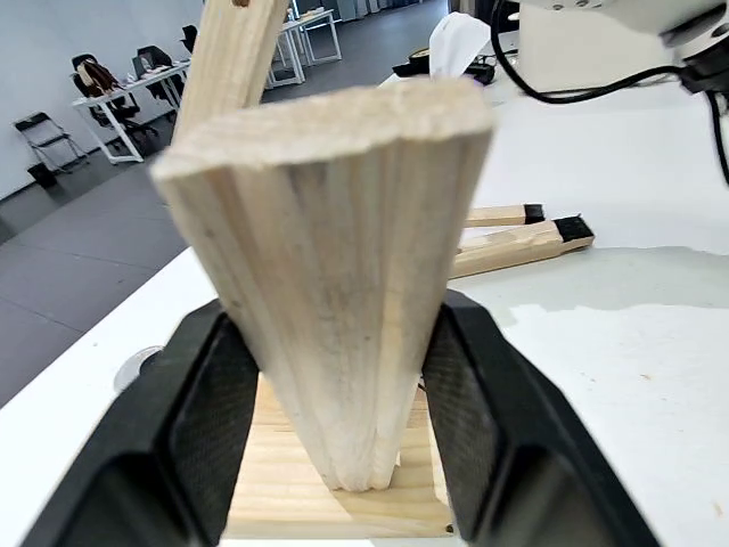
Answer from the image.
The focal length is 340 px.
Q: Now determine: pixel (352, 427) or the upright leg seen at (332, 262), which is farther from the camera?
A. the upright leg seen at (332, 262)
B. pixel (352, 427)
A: B.
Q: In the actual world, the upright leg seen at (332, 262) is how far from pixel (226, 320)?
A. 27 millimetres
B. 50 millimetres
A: A.
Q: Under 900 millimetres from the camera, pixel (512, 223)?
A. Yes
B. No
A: A.
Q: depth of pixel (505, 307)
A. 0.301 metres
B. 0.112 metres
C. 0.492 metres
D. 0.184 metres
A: A.
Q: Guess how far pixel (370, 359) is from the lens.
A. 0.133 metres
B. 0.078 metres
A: B.
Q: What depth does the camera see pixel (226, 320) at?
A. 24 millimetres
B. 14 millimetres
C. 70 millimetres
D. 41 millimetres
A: C.
